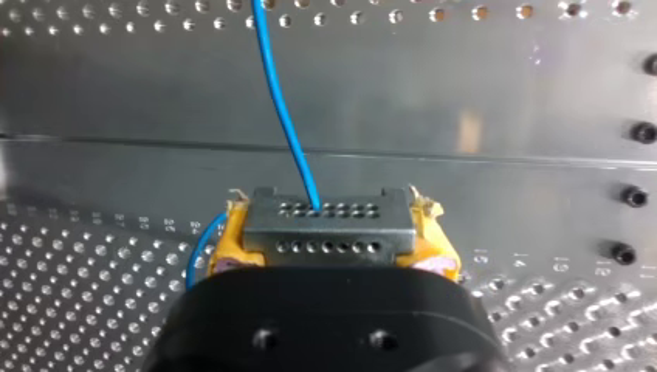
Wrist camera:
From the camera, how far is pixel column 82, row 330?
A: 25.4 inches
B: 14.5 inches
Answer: B
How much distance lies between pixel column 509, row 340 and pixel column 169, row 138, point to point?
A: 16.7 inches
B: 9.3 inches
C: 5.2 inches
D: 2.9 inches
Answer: B
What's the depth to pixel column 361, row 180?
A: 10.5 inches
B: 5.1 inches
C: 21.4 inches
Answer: A
